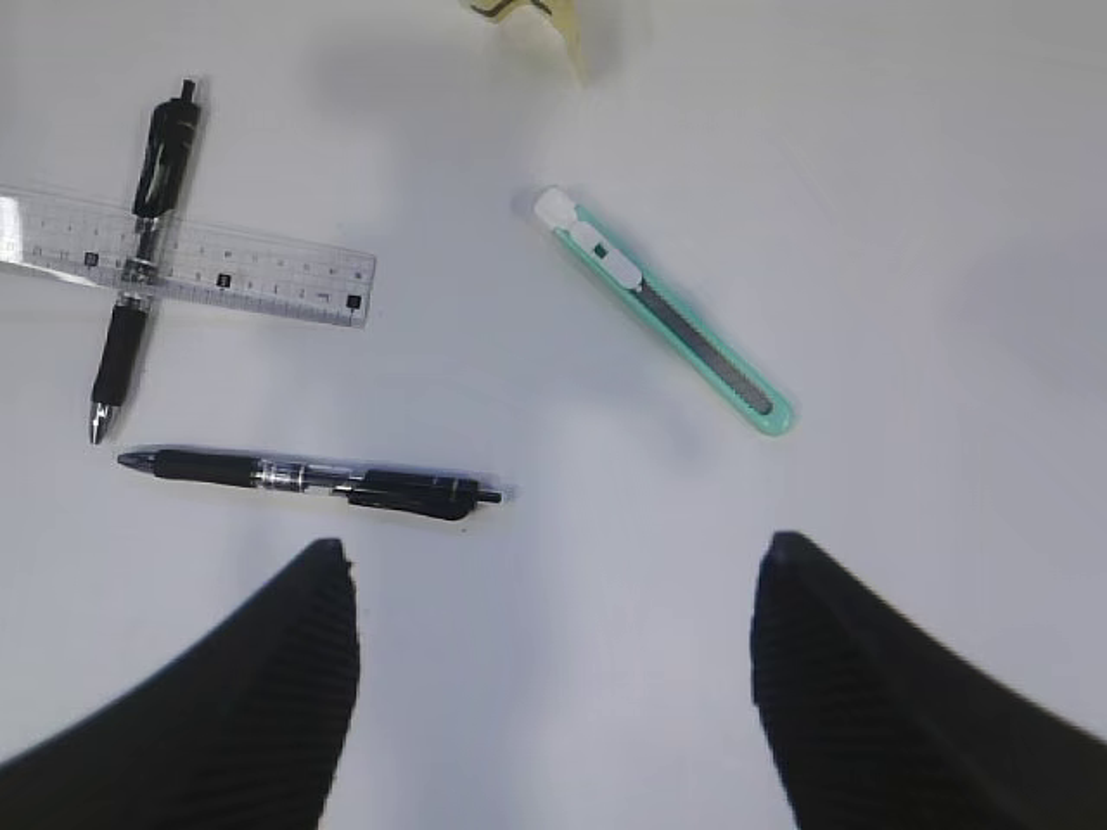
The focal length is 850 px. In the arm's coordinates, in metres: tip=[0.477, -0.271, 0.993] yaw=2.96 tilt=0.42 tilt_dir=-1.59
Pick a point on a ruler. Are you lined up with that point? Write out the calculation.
Ruler: pixel (59, 237)
Where the gripper would land: (578, 442)
Offset right in the picture ≈ -0.207 m
Offset up in the picture ≈ 0.083 m
Picture right, in the arm's axes = (cos(yaw), sin(yaw)) = (cos(2.96), sin(2.96)) = (-0.984, 0.181)
Picture up, in the arm's axes = (-sin(yaw), cos(yaw)) = (-0.181, -0.984)
Move = offset right · picture right + offset up · picture up = -0.207 · (-0.984, 0.181) + 0.083 · (-0.181, -0.984) = (0.189, -0.119) m
Goal = tip + move = (0.477, -0.271) + (0.189, -0.119) = (0.666, -0.390) m
Distance to move = √(0.189² + (-0.119)²) = 0.223 m
Lined up (within 0.02 m)? 0.223 ≥ 0.02, so no
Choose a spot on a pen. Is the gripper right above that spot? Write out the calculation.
Pen: pixel (440, 497)
Where the gripper would land: (578, 442)
Offset right in the picture ≈ -0.052 m
Offset up in the picture ≈ -0.019 m
Picture right, in the arm's axes = (cos(yaw), sin(yaw)) = (cos(2.96), sin(2.96)) = (-0.984, 0.181)
Picture up, in the arm's axes = (-sin(yaw), cos(yaw)) = (-0.181, -0.984)
Move = offset right · picture right + offset up · picture up = -0.052 · (-0.984, 0.181) + (-0.019) · (-0.181, -0.984) = (0.055, 0.009) m
Goal = tip + move = (0.477, -0.271) + (0.055, 0.009) = (0.532, -0.262) m
Distance to move = √(0.055² + 0.009²) = 0.056 m
Lined up (within 0.02 m)? 0.056 ≥ 0.02, so no
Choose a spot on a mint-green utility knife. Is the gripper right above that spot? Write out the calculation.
Mint-green utility knife: pixel (575, 225)
Where the gripper would land: (578, 442)
Offset right in the picture ≈ -0.001 m
Offset up in the picture ≈ 0.083 m
Picture right, in the arm's axes = (cos(yaw), sin(yaw)) = (cos(2.96), sin(2.96)) = (-0.984, 0.181)
Picture up, in the arm's axes = (-sin(yaw), cos(yaw)) = (-0.181, -0.984)
Move = offset right · picture right + offset up · picture up = -0.001 · (-0.984, 0.181) + 0.083 · (-0.181, -0.984) = (-0.014, -0.082) m
Goal = tip + move = (0.477, -0.271) + (-0.014, -0.082) = (0.463, -0.353) m
Distance to move = √((-0.014)² + (-0.082)²) = 0.083 m
Lined up (within 0.02 m)? 0.083 ≥ 0.02, so no
